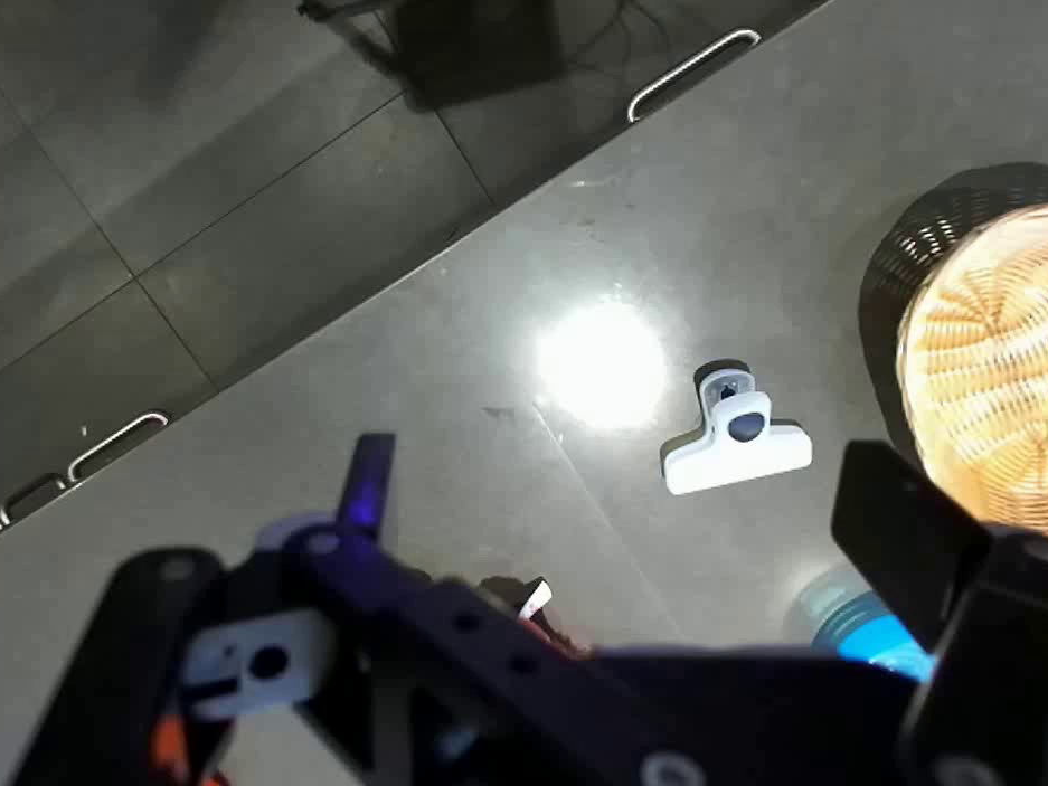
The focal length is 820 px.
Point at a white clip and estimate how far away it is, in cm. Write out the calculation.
Position in the image: (735, 460)
Edge pixels: (714, 361), (741, 481)
Size in pixels = sqrt((741 - 714)^2 + (481 - 361)^2) = 123 px
Real size ≈ 7.5 cm
Depth = focal length * real size / size in pixels = 820 * 7.5 / 123 = 50.0 cm
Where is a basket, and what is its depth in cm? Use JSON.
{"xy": [1041, 360], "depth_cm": 49.0}
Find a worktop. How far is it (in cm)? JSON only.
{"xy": [425, 406], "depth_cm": 52.0}
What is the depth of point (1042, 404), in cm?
49.7
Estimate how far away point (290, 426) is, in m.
0.528
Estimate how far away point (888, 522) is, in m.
0.143
